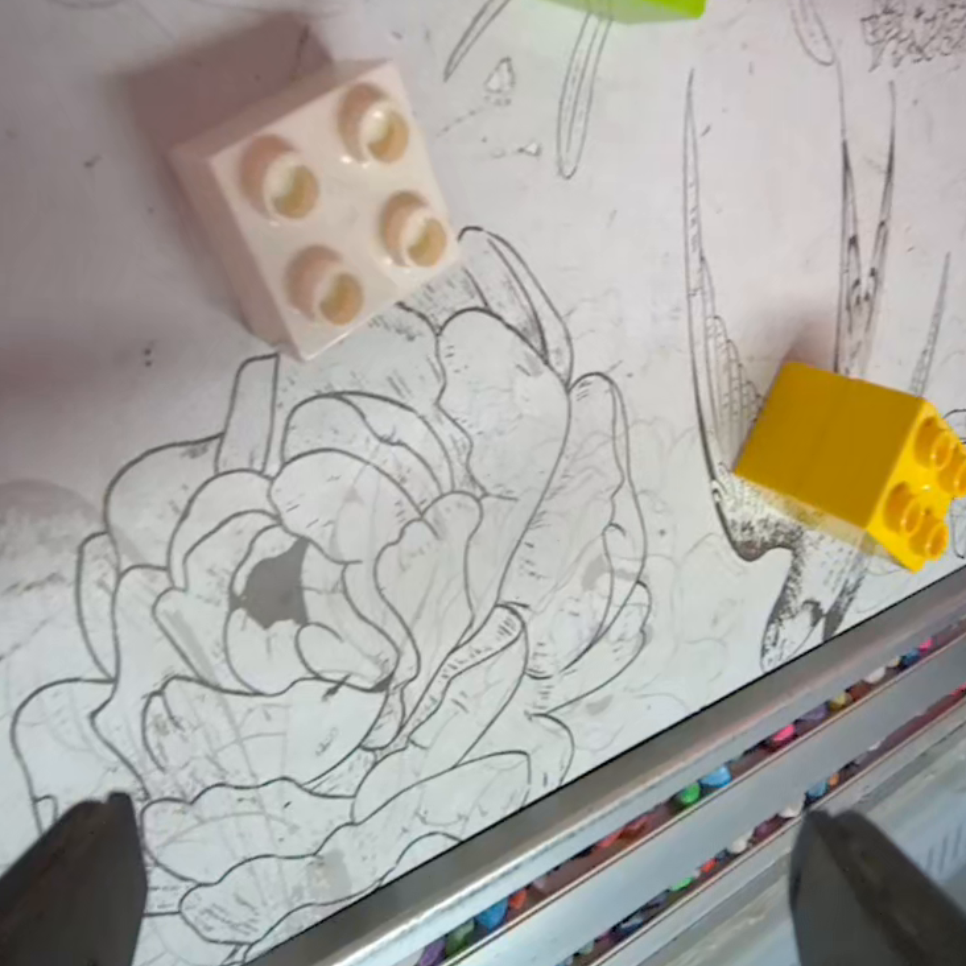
Ignore everything else; how wide is the yellow brick @ x=854, y=450? Tell me briefly. -> 3.4 cm wide.
How far from the camera would you say the yellow brick @ x=854, y=450 is? Tell me briefly. -> About 20.9 cm.
